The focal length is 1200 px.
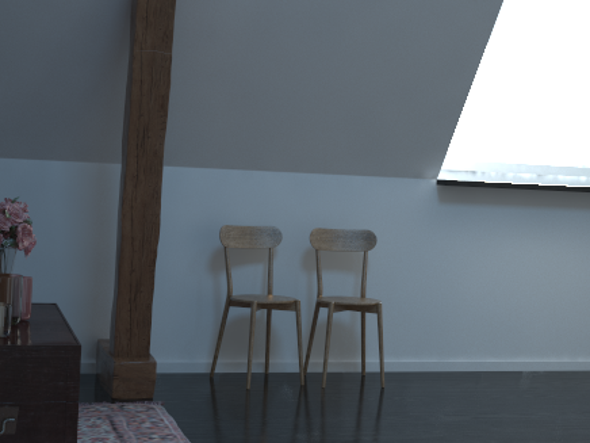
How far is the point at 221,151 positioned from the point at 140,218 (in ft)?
2.46

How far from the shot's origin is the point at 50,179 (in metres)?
5.43

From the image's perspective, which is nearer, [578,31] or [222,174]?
[222,174]

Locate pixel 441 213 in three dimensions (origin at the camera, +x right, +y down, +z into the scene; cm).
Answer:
(73, -4, 592)

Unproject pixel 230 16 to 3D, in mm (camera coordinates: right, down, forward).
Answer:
(-268, -857, 5042)

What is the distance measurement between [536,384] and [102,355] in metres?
2.04

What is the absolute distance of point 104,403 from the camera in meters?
4.82

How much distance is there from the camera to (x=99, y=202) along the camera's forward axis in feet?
18.0

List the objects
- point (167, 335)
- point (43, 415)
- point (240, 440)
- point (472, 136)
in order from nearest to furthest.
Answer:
point (43, 415) < point (240, 440) < point (167, 335) < point (472, 136)

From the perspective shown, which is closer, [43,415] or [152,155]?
[43,415]

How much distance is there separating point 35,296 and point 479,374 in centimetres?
215

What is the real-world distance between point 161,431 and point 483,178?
8.32ft

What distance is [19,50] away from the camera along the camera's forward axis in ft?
16.4

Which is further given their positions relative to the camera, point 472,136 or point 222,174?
point 472,136

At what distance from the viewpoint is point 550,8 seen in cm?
2216

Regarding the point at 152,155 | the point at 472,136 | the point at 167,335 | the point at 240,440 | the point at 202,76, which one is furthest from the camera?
the point at 472,136

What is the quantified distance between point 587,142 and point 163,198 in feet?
58.3

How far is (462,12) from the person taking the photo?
522 centimetres

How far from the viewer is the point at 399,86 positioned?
5448mm

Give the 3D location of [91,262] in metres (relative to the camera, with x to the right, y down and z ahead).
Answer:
(-0.92, 0.18, 5.50)

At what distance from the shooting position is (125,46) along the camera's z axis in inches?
199

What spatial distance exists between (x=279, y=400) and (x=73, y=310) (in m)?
1.09

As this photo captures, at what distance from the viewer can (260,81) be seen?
5306mm
